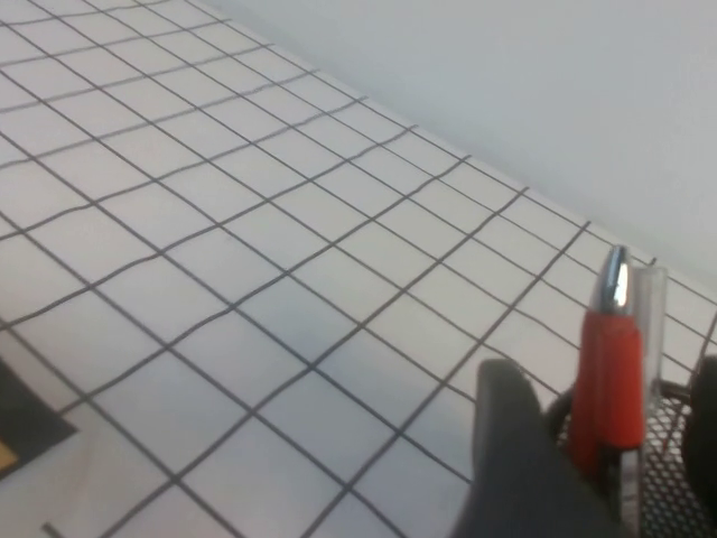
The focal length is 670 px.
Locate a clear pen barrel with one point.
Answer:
(648, 335)

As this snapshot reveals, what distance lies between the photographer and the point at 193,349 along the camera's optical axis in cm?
28.0

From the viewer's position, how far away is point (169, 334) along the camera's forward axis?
28.2cm

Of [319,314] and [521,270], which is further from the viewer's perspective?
[521,270]

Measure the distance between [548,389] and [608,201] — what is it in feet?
0.57

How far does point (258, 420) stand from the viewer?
0.866 feet

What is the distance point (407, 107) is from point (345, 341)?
23.7cm

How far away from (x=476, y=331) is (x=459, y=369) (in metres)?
0.03

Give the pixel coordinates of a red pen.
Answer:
(608, 380)

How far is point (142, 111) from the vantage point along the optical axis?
40.0cm

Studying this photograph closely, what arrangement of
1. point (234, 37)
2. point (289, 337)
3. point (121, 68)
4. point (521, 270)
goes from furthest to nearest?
point (234, 37) → point (121, 68) → point (521, 270) → point (289, 337)

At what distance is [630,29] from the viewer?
385 mm

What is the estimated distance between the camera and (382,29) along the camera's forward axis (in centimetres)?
46.9

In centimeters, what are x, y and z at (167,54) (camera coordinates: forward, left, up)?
(46.2, 12.3, 15.1)

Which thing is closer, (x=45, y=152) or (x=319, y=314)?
(x=319, y=314)

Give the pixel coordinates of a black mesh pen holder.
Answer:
[672, 476]

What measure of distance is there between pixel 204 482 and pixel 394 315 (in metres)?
0.13

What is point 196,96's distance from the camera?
429 mm

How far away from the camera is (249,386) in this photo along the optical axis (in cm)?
27.4

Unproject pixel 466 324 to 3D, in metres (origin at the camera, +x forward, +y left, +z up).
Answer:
(0.338, -0.058, -0.024)
